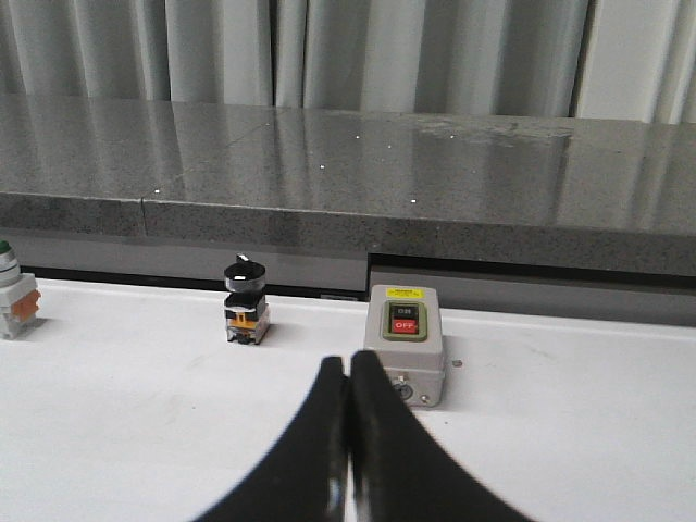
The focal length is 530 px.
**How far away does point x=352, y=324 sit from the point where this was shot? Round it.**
Somewhere near 0.50 m.

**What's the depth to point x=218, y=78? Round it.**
Close to 1.11 m.

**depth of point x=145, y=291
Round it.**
Depth: 0.55 m.

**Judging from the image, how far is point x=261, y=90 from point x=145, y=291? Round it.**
It comes to 0.63 m.

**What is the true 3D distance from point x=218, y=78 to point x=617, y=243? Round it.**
Around 0.89 m.

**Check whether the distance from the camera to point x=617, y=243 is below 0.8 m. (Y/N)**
Y.

